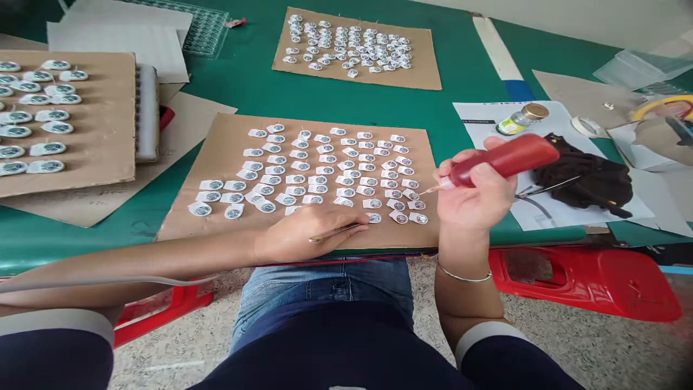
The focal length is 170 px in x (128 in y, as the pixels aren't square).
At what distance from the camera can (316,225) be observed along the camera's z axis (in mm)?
151

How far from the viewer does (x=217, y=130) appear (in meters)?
0.30

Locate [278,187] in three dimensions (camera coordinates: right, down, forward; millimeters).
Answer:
(-119, -10, 266)

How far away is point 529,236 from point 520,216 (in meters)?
0.05

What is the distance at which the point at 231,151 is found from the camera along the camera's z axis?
0.28m

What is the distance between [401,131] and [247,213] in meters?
0.35

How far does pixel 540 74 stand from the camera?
50.0cm

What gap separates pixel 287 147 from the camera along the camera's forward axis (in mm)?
301

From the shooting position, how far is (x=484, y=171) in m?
0.14

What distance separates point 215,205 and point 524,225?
0.52 meters

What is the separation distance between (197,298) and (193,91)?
3.380ft

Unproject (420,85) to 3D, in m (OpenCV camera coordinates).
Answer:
(0.170, -0.361, 0.426)

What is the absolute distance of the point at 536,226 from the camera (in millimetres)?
308

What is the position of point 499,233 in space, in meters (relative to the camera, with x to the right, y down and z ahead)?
(0.269, 0.101, 0.310)

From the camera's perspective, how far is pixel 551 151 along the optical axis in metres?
0.13

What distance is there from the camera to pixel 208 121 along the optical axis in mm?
301

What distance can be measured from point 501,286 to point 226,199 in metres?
1.32
